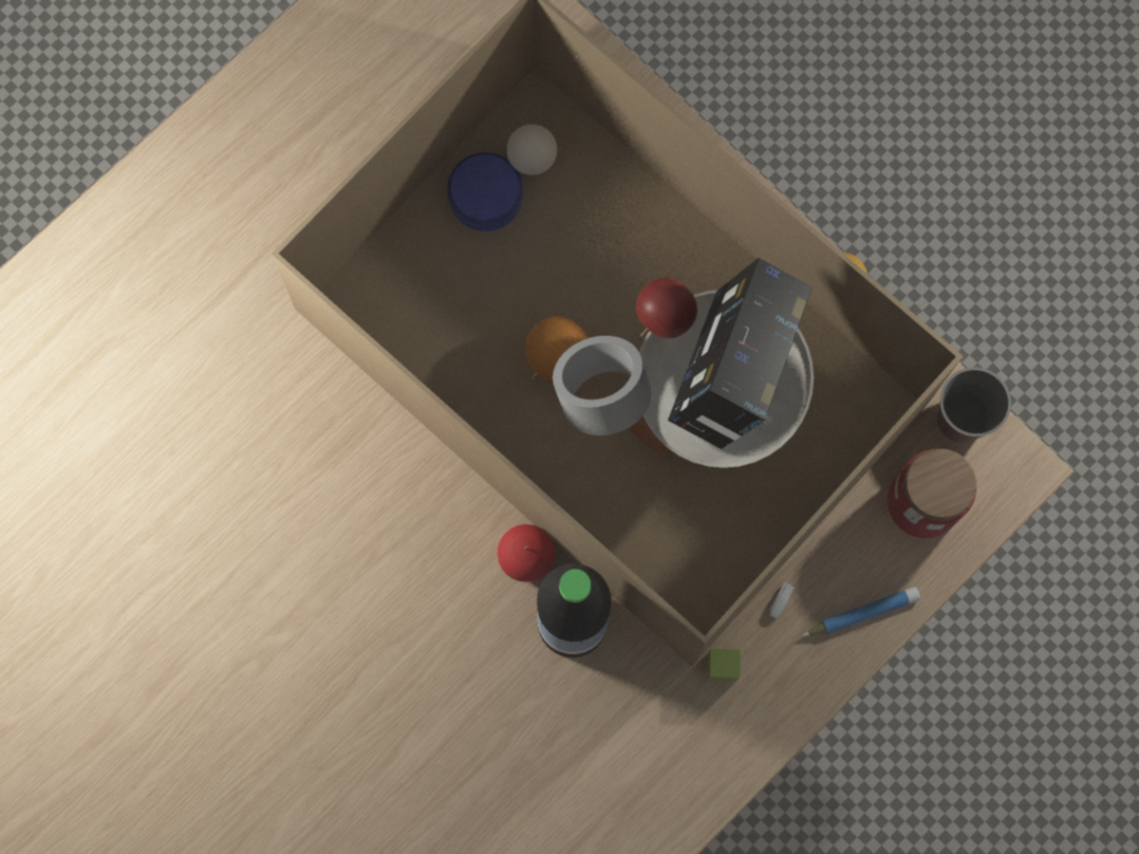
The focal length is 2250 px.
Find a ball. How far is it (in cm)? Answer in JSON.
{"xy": [532, 149], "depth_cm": 250.9}
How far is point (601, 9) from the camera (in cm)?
333.6
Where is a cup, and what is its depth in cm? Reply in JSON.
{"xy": [973, 404], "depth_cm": 252.4}
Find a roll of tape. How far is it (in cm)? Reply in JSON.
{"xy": [591, 363], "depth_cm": 239.1}
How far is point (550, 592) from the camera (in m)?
2.26
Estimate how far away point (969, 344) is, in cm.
323.2
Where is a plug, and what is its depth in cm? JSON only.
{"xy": [780, 601], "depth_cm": 246.7}
